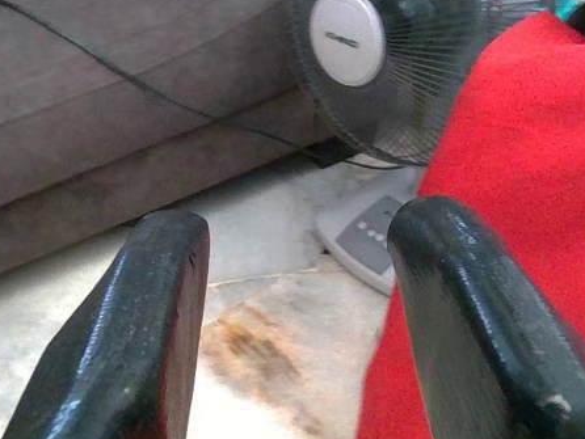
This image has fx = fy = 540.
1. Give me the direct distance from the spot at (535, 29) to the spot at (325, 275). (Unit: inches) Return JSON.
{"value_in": 19.8}
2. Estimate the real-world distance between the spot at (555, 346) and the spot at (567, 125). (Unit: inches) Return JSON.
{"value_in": 10.7}
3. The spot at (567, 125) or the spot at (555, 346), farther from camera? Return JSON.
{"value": "spot at (567, 125)"}
